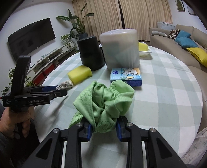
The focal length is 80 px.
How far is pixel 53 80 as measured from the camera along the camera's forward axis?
290mm

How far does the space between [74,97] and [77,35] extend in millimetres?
2653

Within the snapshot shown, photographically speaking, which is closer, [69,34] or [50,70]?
[50,70]

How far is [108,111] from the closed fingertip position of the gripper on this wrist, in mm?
45

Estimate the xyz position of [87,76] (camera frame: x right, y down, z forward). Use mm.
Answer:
(-52, -40, 241)

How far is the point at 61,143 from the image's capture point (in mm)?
58

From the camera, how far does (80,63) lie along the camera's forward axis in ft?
1.15

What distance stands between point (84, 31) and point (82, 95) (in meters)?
3.02

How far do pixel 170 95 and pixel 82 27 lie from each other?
3.01 meters

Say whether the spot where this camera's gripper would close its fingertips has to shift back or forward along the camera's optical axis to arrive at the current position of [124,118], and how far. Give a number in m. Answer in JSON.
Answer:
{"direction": "back", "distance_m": 0.038}

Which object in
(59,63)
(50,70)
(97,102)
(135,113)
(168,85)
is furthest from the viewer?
(59,63)

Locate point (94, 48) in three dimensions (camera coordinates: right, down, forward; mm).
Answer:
(-29, -134, 229)

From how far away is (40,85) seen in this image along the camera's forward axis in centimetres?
129.2

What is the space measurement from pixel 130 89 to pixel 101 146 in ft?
0.33

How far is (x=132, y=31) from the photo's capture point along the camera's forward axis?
0.15m

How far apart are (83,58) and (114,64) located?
0.358 feet

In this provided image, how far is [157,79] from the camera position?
0.595ft

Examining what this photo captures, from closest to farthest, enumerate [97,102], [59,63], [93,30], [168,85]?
[97,102]
[168,85]
[59,63]
[93,30]

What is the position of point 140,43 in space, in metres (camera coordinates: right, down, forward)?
(0.161, -0.203, 0.277)

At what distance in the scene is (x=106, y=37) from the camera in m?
0.16

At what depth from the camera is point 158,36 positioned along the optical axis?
1.09m

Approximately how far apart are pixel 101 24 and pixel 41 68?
2.47 meters

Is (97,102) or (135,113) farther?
(135,113)

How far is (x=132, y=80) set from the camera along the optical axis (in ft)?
0.54

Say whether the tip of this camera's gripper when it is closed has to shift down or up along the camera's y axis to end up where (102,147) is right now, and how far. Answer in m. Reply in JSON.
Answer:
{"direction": "down", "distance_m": 0.055}

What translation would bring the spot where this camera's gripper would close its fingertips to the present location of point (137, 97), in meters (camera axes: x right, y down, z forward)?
(0.072, -0.020, 0.029)

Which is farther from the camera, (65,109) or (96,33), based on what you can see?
(96,33)
